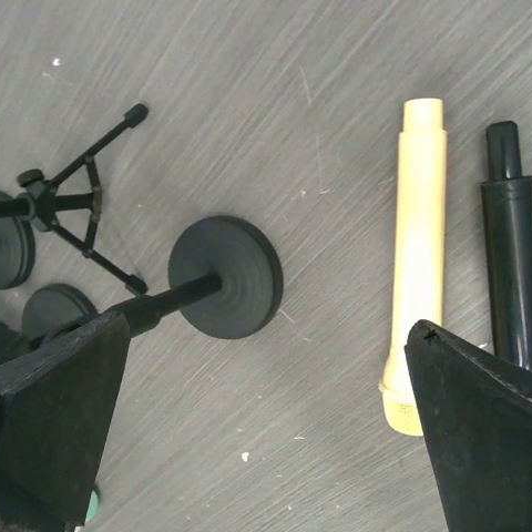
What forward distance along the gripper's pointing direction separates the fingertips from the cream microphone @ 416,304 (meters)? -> The approach depth from the fingertips to the cream microphone @ 416,304 is about 0.113 meters.
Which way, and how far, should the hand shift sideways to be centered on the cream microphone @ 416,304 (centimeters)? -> Measured left/right from the fingertips, the cream microphone @ 416,304 sits 10.1 centimeters right.
